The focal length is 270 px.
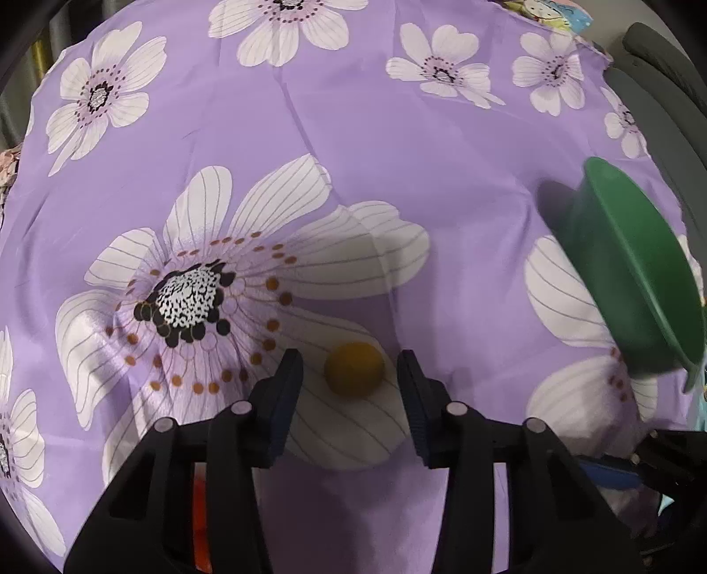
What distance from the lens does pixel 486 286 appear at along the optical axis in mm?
139

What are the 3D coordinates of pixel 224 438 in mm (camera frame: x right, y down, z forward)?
(-36, 42, 61)

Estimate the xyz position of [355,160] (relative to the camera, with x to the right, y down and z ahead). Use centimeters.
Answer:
(0.1, -10.0, 19.5)

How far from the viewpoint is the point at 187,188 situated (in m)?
0.17

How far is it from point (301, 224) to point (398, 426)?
11.7 centimetres

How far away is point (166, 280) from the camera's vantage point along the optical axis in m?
0.11

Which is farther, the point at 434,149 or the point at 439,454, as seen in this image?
the point at 434,149

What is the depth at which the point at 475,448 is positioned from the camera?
0.191 feet

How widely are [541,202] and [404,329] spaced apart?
0.19 m

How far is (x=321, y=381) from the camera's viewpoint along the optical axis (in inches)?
4.74

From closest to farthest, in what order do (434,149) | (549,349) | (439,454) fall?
(439,454) → (549,349) → (434,149)

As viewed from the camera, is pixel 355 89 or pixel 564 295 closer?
pixel 564 295

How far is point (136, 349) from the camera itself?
0.302 ft

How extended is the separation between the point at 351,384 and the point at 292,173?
149 mm

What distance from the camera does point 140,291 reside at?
0.10m

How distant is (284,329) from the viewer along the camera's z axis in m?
0.12

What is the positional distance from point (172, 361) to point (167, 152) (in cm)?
20.8

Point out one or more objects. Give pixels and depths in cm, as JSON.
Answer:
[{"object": "small brown-yellow fruit", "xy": [355, 369], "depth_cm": 10.9}]
